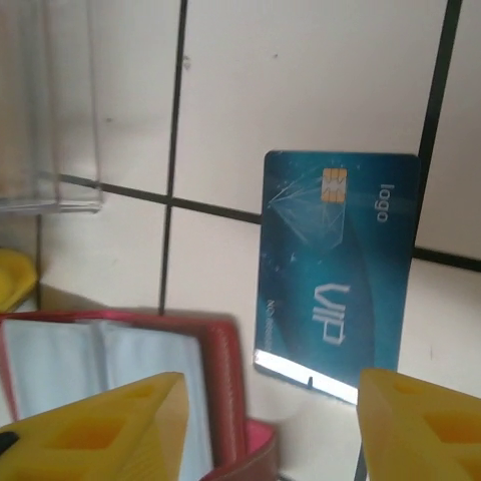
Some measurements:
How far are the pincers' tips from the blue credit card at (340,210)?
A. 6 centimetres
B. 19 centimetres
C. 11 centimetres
A. 6 centimetres
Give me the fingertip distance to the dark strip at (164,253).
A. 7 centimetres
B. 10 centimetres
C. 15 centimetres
B. 10 centimetres
